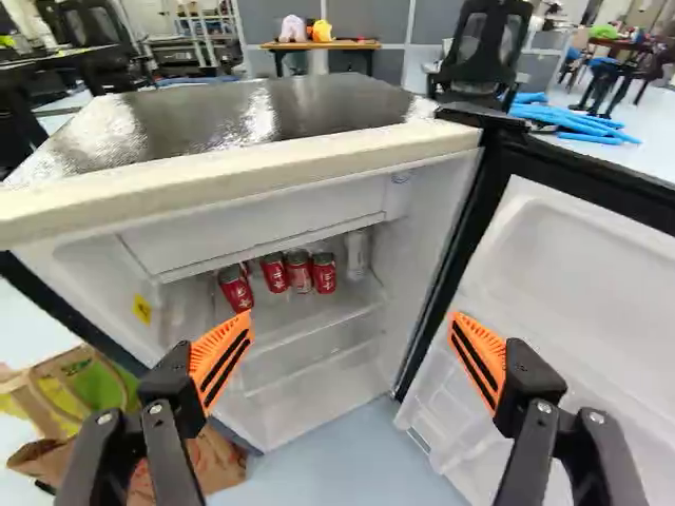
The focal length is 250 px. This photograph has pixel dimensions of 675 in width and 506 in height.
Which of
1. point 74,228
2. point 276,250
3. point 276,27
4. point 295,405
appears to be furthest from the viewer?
point 276,27

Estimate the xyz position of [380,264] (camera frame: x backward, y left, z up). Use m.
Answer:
(-0.603, -0.077, -0.002)

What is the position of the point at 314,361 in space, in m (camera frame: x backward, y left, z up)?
(-0.691, 0.091, -0.268)

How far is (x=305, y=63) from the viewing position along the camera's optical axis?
7.999 ft

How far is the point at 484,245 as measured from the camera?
0.31 m

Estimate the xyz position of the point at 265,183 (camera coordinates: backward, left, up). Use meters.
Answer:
(-0.202, 0.066, 0.064)

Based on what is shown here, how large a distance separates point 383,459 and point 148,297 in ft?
2.30

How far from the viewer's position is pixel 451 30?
243.3 cm

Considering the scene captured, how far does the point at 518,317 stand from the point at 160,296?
46.6cm

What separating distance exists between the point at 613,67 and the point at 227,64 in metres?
5.13

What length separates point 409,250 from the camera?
46.9cm

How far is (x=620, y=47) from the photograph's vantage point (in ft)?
10.80

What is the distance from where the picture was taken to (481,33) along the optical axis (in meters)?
1.30

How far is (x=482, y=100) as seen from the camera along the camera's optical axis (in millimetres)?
1553

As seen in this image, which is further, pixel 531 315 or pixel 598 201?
pixel 531 315

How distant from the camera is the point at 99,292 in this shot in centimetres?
22.4

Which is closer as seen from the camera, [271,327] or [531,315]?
[531,315]

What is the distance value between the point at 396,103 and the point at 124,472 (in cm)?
40.2

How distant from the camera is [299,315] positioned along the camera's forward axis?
1.902ft

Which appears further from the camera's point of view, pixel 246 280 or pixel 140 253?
pixel 246 280

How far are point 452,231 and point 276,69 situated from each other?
268.7cm

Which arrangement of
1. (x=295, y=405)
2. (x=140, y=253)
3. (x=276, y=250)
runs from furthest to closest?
1. (x=295, y=405)
2. (x=276, y=250)
3. (x=140, y=253)

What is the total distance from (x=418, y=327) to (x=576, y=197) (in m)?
0.38
